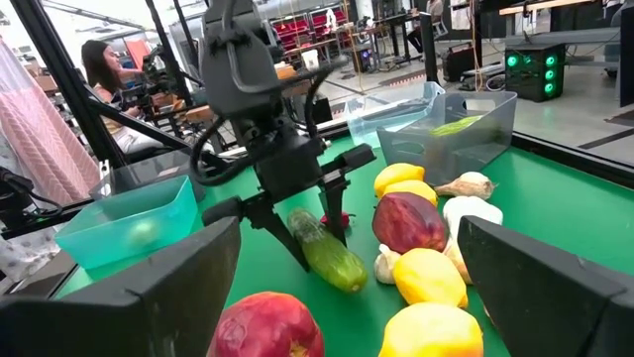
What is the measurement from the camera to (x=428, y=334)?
0.209 meters

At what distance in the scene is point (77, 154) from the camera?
3.612 meters

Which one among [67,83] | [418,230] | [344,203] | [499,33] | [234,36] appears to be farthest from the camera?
[499,33]

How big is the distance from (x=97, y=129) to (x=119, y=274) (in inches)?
32.59

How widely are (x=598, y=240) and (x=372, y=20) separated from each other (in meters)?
4.880

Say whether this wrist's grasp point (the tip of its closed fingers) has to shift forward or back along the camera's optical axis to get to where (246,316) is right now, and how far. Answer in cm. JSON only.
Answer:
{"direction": "forward", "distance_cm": 11.7}

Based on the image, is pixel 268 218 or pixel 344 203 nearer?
pixel 268 218

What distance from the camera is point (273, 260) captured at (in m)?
0.393

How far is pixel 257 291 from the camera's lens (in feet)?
1.158

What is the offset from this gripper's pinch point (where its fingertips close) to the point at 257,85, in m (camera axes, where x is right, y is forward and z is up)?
(-0.055, 0.139, 0.088)

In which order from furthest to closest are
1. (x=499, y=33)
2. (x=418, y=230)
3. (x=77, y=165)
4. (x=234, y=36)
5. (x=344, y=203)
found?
1. (x=499, y=33)
2. (x=77, y=165)
3. (x=344, y=203)
4. (x=418, y=230)
5. (x=234, y=36)

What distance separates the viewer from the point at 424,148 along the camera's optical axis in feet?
1.475

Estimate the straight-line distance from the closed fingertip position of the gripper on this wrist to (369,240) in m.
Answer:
0.288

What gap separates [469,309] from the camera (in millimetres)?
272

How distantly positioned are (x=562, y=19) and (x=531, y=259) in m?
4.641

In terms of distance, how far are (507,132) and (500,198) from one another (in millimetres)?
166

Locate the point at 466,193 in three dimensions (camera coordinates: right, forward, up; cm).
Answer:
(18.4, 39.5, -2.1)

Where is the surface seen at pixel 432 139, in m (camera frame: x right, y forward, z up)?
(0.156, 0.432, 0.050)

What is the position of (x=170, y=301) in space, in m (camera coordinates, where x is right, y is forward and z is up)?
(-0.030, 0.066, -0.026)

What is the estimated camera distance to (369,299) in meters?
0.306

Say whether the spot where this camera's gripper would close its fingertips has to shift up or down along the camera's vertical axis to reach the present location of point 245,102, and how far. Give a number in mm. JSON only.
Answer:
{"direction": "up", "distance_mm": 76}

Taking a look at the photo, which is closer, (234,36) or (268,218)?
(234,36)

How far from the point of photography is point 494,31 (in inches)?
169.83

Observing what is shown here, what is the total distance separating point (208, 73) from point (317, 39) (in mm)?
4759

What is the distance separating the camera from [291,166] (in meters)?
0.278

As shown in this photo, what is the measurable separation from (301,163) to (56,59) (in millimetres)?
694
